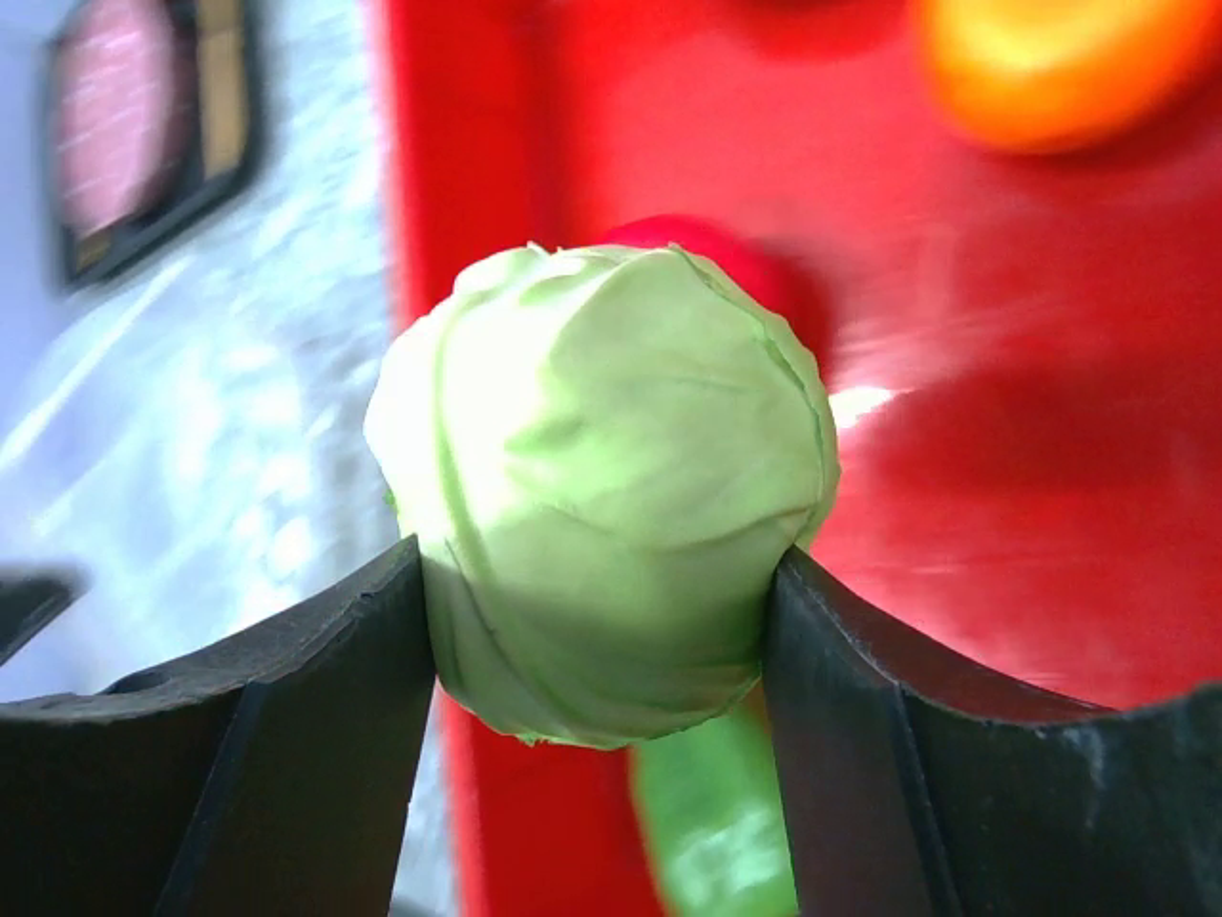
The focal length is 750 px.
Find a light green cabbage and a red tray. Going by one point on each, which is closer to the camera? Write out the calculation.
Light green cabbage: at (600, 430), depth ≈ 11.5 cm
Red tray: at (1024, 354), depth ≈ 23.7 cm
Compare the depths: 11.5 < 23.7
Closer: light green cabbage
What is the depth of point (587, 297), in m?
0.120
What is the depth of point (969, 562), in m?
0.246
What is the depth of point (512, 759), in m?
0.294
